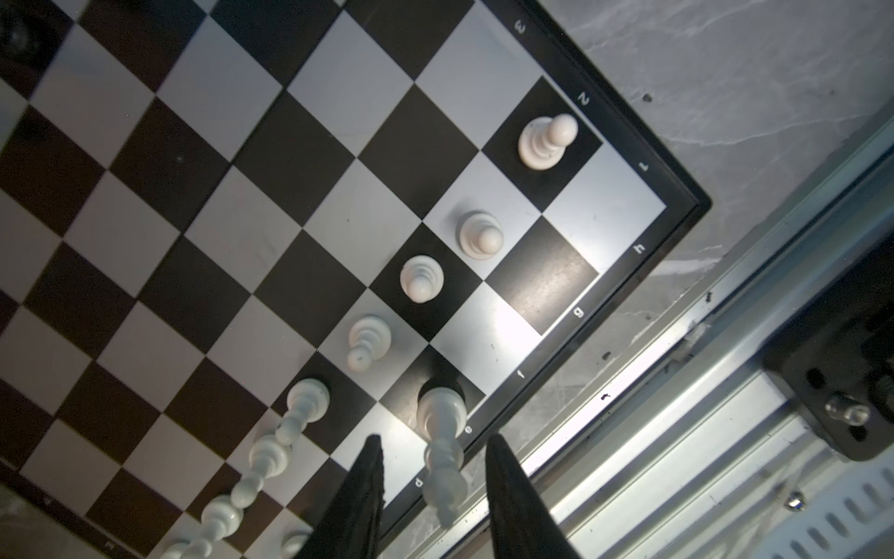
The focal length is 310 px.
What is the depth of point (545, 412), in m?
0.149
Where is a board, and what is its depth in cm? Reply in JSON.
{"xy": [240, 154], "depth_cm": 11.3}
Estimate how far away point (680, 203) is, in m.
0.117
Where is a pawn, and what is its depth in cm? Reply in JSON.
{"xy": [547, 134], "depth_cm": 9.4}
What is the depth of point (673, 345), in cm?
16.3
